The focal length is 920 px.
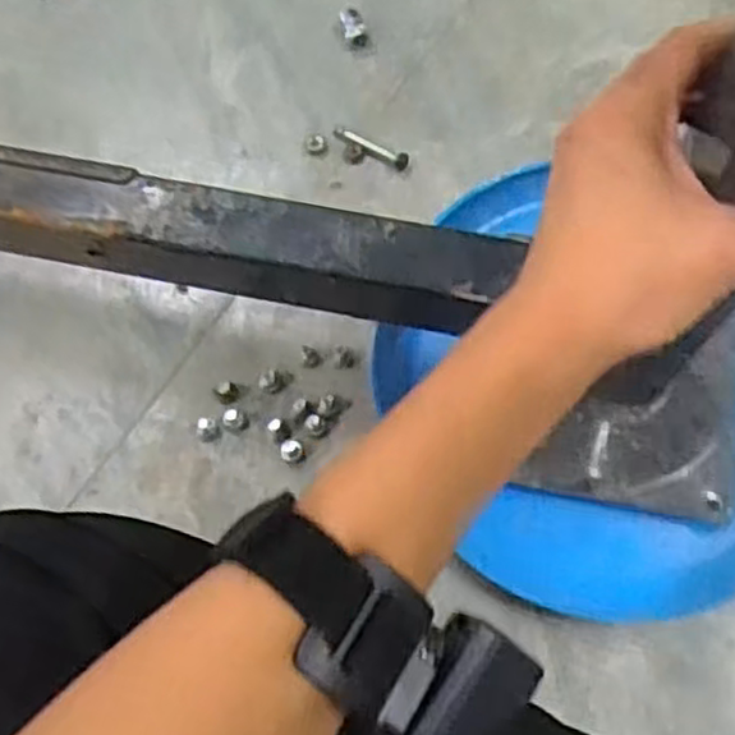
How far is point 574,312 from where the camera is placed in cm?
27.2

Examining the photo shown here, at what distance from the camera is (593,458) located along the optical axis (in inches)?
21.63

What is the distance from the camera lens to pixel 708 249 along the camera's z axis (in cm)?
28.1

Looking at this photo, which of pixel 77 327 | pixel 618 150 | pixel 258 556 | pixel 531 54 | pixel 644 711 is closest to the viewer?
pixel 258 556

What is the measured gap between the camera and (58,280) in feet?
2.082

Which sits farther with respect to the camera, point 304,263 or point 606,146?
point 304,263

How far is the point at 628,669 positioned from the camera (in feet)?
1.778

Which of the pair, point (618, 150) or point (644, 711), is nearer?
point (618, 150)

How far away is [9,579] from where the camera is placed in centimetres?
35.1

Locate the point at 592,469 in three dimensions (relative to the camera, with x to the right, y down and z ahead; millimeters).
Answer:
(134, 61, 551)

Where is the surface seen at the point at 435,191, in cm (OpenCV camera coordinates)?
(4.9, -12.7, 65.8)

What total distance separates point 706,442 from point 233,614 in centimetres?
39.9

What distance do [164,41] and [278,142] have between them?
13.0cm

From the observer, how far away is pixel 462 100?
675 mm

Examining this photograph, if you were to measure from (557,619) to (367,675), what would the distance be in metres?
0.323

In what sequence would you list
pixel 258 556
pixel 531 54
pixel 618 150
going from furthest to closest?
pixel 531 54
pixel 618 150
pixel 258 556

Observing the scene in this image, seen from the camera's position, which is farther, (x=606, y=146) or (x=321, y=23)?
(x=321, y=23)

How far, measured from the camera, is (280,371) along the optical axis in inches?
23.68

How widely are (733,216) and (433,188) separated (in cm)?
38.0

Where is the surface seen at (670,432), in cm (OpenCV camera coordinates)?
(18.1, 3.9, 55.1)

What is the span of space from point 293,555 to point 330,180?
447mm

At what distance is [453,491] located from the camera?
0.262 meters

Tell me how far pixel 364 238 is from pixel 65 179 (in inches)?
6.73
